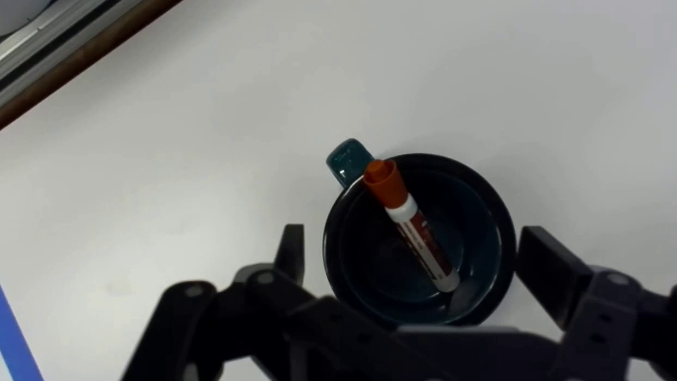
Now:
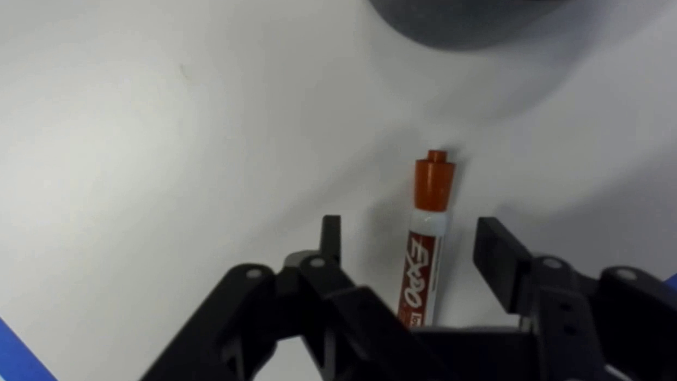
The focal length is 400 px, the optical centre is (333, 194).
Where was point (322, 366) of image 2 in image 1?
on the gripper
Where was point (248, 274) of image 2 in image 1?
on the gripper
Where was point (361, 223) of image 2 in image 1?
out of view
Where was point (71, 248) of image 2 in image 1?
out of view
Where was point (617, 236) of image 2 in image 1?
out of view
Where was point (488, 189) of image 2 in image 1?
out of view
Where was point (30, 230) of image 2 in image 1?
out of view
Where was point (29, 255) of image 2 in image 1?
out of view
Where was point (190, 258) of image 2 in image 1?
out of view
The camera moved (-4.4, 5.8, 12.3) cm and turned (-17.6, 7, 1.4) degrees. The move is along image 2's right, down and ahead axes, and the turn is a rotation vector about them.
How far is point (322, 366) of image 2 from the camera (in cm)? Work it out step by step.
Match in image 1: it moves with the camera, so can't triangulate
Estimated depth ≈ 11.0 cm
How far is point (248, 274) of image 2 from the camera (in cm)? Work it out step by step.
Match in image 1: it moves with the camera, so can't triangulate
Estimated depth ≈ 11.4 cm
